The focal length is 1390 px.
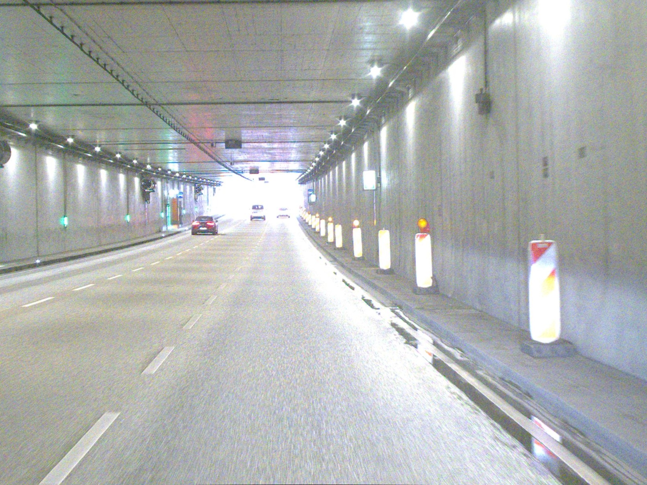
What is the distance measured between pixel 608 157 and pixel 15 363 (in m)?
6.49

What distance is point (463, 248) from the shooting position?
24.8 m

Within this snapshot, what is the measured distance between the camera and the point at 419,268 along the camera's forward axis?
1312 inches

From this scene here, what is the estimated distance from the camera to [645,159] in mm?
12085

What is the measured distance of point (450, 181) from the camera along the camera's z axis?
27000mm

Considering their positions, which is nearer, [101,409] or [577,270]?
[101,409]

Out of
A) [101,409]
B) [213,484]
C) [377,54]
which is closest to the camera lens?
[213,484]

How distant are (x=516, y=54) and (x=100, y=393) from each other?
28.7 feet

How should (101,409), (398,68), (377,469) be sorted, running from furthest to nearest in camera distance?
(398,68) → (101,409) → (377,469)

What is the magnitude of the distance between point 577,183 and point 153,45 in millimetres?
15056

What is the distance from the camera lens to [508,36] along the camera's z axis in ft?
64.0

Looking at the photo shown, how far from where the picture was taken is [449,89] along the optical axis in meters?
27.0

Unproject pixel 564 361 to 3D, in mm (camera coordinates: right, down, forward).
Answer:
(2458, 1209, 14199)

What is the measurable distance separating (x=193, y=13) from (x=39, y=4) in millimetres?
2667

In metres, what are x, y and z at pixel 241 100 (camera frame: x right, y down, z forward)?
(-2.44, -4.20, 41.16)

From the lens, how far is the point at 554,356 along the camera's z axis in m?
14.3

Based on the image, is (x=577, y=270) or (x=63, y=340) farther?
(x=63, y=340)

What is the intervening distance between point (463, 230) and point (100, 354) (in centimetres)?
1032

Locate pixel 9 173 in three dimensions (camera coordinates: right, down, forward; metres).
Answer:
(-10.11, -2.20, 44.49)

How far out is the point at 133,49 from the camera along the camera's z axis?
95.1 feet

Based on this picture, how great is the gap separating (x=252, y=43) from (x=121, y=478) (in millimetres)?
20262

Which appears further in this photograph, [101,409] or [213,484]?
[101,409]

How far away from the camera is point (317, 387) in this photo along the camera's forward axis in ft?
43.3
